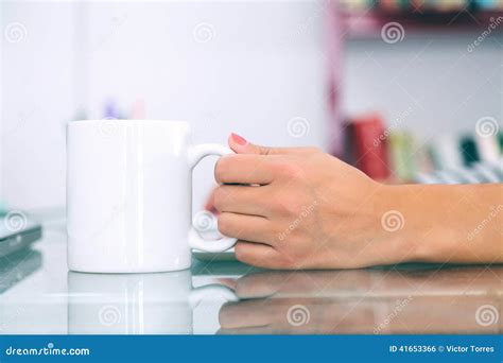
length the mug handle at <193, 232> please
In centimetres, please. roughly 7.1 cm
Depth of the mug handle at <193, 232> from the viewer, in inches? roughly 25.5 in
